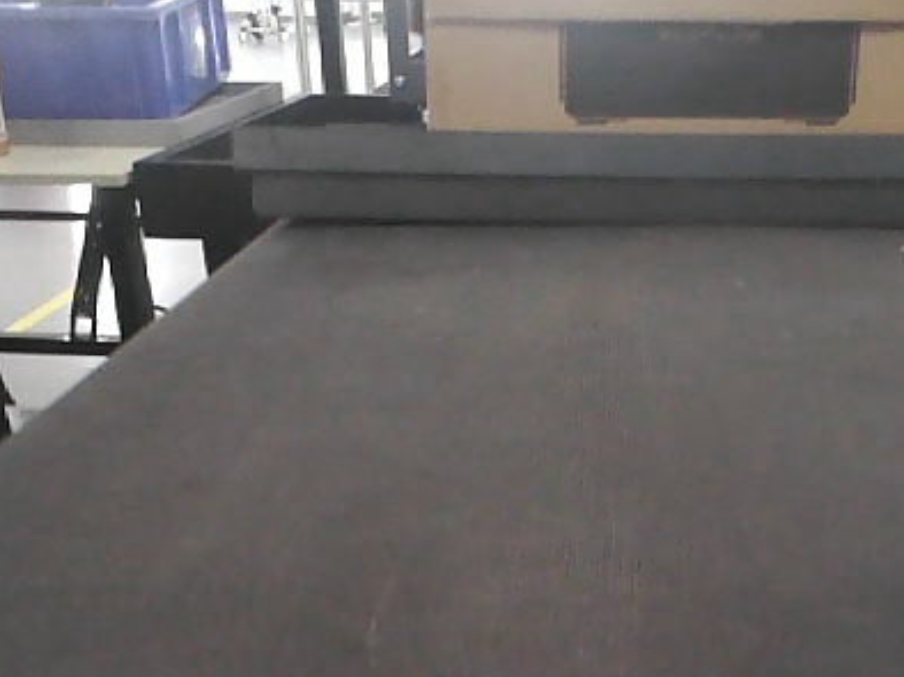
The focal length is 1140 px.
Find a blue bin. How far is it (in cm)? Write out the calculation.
Pixel: (141, 58)
Edges: (73, 8), (73, 118)
Apparent size = 118 - 8 = 110 px
Actual size: about 13.9 cm
Distance = focal length * actual size / apparent size = 1140 * 13.9 / 110 = 144.1 cm
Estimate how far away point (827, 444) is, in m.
0.561
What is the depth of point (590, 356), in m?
0.674
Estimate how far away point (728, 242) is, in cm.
90.5
